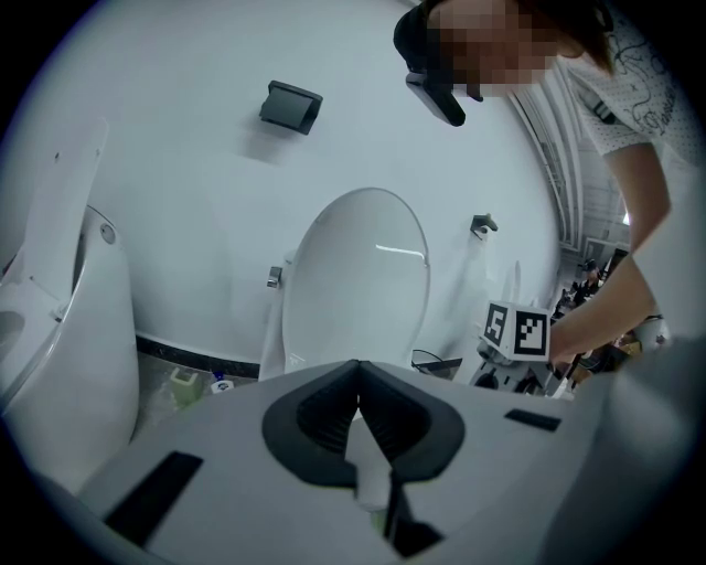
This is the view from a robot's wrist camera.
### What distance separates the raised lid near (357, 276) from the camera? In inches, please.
Approx. 13.7 in.

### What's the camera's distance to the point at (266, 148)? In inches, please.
Approx. 16.4 in.

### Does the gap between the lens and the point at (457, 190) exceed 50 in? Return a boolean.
False

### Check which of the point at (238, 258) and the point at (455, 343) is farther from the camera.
The point at (455, 343).

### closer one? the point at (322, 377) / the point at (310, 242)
The point at (322, 377).

